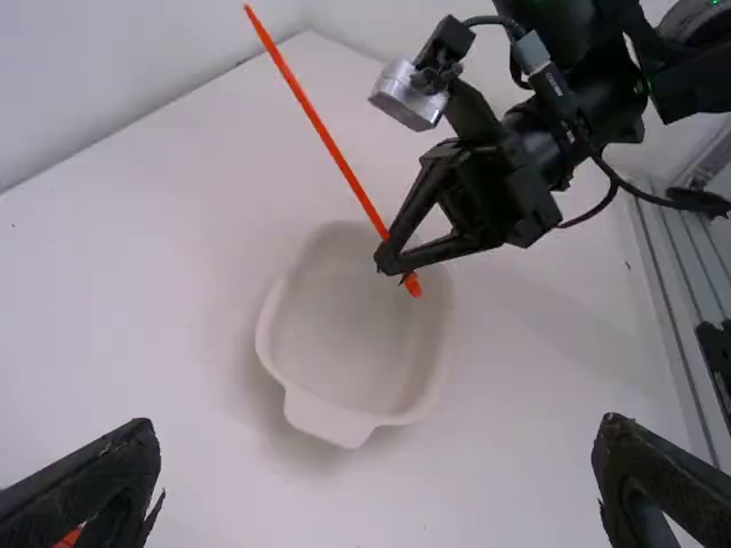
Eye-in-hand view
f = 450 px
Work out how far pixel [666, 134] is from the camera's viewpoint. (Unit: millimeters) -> 785 millimeters
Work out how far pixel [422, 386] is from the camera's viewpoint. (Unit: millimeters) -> 357 millimeters
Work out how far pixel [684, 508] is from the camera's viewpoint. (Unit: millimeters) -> 69 millimeters
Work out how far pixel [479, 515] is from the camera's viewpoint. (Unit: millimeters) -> 316 millimeters
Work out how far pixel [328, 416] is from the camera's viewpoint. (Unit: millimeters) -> 288 millimeters
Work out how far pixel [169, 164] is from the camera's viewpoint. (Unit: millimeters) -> 469 millimeters
